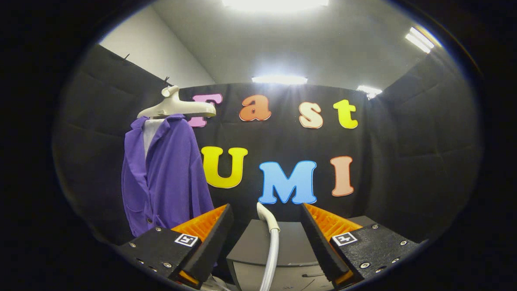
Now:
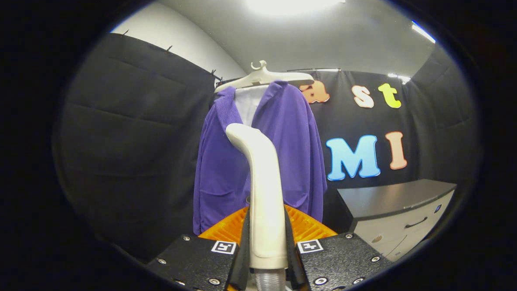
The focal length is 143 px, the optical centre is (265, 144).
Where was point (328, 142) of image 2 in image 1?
[261, 165]
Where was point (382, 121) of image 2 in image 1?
[330, 144]
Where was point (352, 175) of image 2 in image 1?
[283, 200]
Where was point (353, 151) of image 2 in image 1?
[287, 177]
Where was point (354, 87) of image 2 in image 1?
[303, 104]
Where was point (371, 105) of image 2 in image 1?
[318, 125]
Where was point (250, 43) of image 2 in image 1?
[218, 48]
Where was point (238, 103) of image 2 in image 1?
[145, 136]
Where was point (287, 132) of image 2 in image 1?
[168, 173]
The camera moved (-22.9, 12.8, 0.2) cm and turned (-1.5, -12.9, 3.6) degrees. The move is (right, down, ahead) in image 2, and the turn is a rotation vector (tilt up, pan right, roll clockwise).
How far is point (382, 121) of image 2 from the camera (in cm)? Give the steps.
Match in image 1: (330, 144)
Lens distortion: too large to triangulate
Depth ≈ 72.5 cm
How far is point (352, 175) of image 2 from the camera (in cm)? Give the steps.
Match in image 1: (283, 200)
Lens distortion: too large to triangulate
Depth ≈ 73.4 cm
